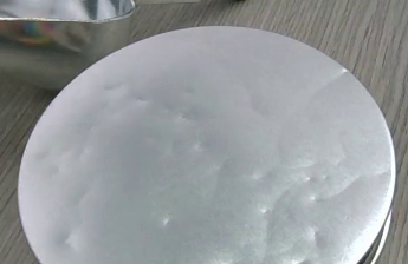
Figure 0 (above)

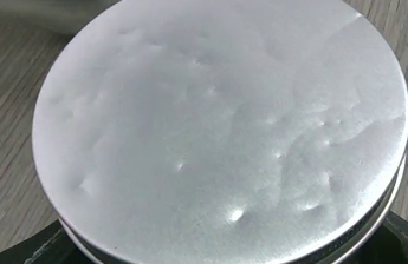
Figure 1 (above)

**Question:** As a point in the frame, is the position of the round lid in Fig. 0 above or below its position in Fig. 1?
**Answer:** Below.

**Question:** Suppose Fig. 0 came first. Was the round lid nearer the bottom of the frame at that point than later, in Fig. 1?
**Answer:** Yes.

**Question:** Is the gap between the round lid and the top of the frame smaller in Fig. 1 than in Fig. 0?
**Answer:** Yes.

